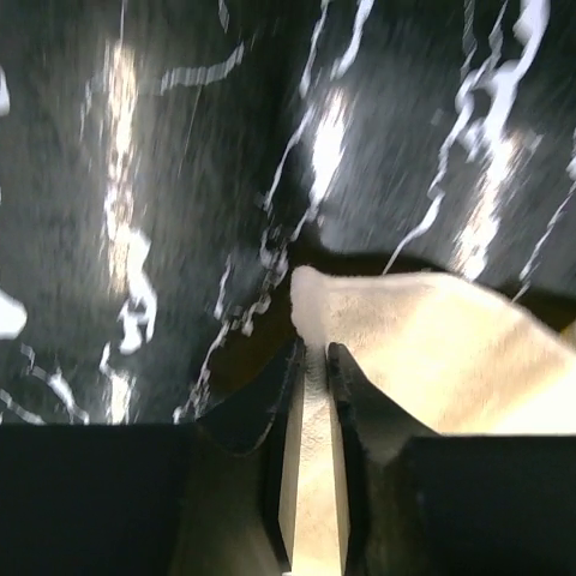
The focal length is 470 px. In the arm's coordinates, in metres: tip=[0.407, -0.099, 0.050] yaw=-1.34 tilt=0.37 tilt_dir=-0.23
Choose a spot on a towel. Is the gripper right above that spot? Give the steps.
Towel: pixel (462, 357)
Spot straight below the gripper: (303, 303)
Error right in the image: about 0.070 m
Error up in the image: about -0.035 m
Image right, in the arm's axes = (cos(yaw), sin(yaw)) = (cos(-1.34), sin(-1.34)) = (0.229, -0.973)
Image up, in the arm's axes = (-sin(yaw), cos(yaw)) = (0.973, 0.229)
Move = error right * image right + error up * image up = 0.070 * (0.229, -0.973) + (-0.035) * (0.973, 0.229) = (-0.018, -0.076) m
Goal = tip + move = (0.407, -0.099) + (-0.018, -0.076) = (0.389, -0.175) m
Length of the move = sqrt((-0.018)^2 + (-0.076)^2) = 0.078 m
Lined up (within 0.02 m)? 0.078 >= 0.02, so no
